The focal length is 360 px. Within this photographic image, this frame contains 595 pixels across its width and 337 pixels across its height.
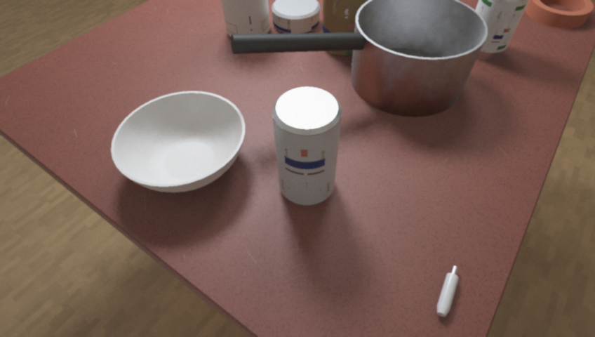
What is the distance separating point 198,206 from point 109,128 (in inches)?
7.66

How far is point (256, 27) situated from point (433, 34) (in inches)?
11.26

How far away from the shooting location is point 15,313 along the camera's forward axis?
95.3cm

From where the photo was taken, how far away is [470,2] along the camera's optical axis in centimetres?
70.3

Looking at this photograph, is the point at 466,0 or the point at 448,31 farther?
the point at 466,0

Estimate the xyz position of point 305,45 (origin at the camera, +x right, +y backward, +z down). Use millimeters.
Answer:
(10, -443, -150)

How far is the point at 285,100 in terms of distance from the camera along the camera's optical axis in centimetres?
34.9

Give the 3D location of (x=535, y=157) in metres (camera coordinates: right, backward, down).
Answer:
(0.297, -0.457, -0.014)

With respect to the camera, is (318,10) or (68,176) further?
(318,10)

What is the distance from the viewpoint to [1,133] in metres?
0.507

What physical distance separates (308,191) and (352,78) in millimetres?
231

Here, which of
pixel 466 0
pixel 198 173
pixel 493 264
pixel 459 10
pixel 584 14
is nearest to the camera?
pixel 493 264

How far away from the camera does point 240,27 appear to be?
60.6 centimetres

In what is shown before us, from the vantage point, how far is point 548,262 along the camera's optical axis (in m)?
1.014

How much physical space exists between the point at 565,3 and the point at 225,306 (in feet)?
2.604

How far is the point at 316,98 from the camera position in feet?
1.147

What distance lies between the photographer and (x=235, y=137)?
1.488 feet
